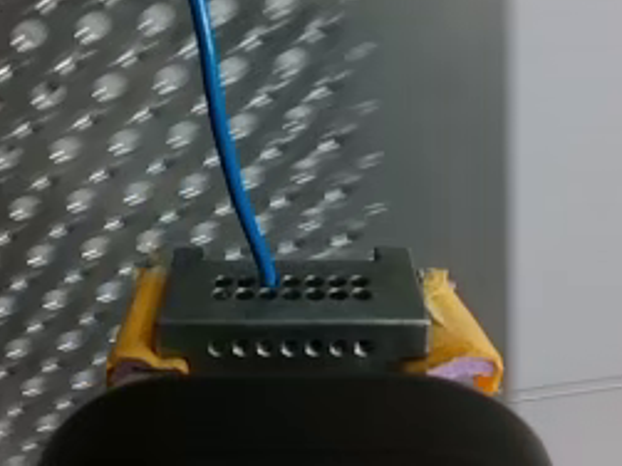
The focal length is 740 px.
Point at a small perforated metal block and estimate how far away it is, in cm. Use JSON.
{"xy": [338, 323], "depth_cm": 11.1}
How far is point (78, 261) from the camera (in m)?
0.273
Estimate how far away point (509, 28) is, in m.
0.243
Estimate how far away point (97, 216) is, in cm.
26.5
